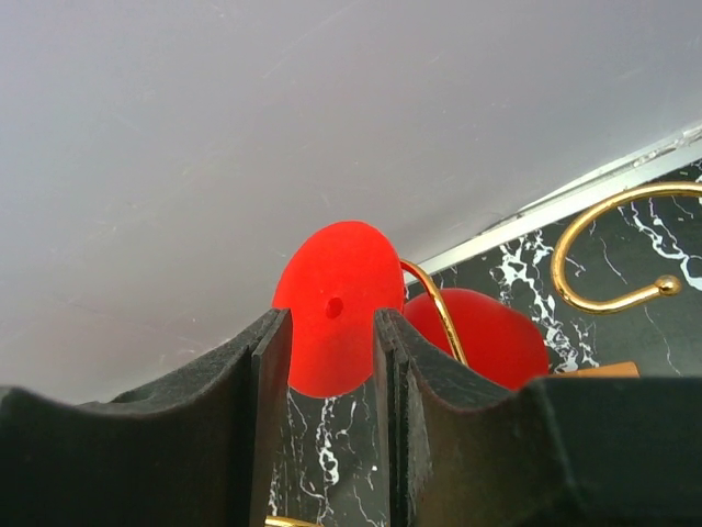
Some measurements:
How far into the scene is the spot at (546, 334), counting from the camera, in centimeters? It's roughly 44.1 centimeters from the lens.
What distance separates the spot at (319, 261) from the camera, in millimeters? 189 millimeters from the camera.
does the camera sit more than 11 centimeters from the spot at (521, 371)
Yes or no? yes
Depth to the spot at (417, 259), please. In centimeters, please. About 54.4 centimeters from the camera.
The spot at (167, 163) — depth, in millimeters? The camera is 357 millimeters from the spot at (167, 163).
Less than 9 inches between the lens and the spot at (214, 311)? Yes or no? no
